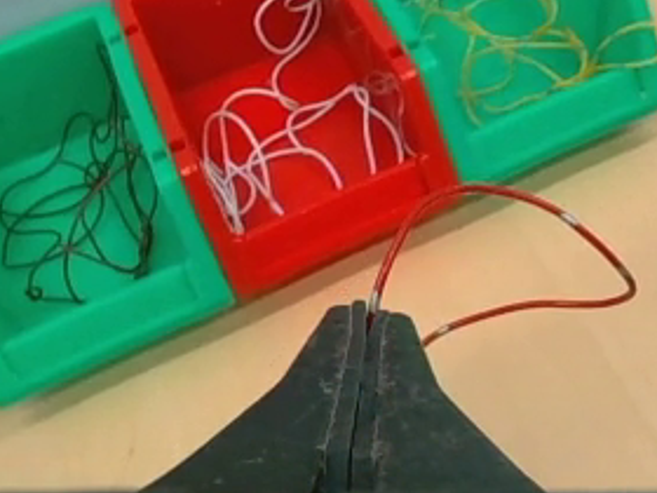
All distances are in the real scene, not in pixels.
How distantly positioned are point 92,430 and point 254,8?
245 millimetres

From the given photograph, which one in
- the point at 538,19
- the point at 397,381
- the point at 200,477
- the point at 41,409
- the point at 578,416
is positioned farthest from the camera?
the point at 538,19

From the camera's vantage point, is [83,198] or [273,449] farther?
[83,198]

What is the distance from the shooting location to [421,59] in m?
0.430

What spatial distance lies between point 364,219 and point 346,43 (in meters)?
0.120

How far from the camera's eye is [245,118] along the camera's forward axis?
53.1cm

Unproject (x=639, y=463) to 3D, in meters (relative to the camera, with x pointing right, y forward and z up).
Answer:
(0.134, 0.386, -0.093)

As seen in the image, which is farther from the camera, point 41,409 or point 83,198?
point 83,198

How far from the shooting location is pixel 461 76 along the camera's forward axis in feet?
1.692

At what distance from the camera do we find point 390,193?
0.441 m

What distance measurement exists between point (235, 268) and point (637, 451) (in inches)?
7.82

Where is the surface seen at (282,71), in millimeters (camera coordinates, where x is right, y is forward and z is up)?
(-26, 544, 103)

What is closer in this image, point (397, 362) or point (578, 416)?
point (397, 362)

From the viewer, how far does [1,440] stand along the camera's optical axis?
45.7 cm

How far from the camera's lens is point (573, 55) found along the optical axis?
1.605 ft

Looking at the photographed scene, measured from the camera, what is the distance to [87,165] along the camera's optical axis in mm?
530

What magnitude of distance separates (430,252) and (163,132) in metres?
0.143

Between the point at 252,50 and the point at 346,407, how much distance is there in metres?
0.463

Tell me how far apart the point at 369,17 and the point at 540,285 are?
6.16 inches

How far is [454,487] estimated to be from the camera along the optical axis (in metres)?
0.078

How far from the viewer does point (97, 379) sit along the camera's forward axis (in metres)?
0.465

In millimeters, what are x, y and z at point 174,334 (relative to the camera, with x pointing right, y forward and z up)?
(-76, 470, -44)

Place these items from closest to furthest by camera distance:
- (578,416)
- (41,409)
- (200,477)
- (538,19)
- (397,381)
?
(200,477) < (397,381) < (578,416) < (41,409) < (538,19)
